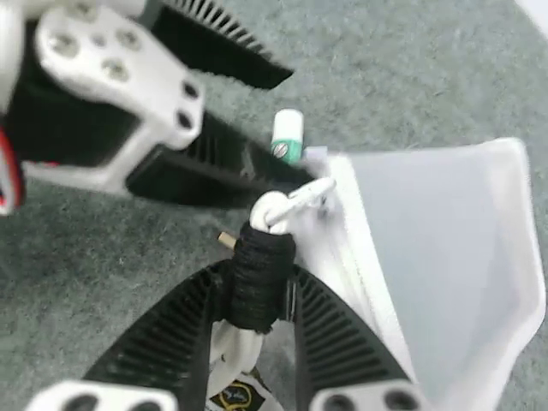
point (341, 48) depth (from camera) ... 12.7 inches
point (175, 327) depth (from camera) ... 3.7 inches
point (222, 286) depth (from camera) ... 4.6 inches
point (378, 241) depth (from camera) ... 10.1 inches
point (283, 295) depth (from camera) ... 4.8 inches
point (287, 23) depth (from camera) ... 12.5 inches
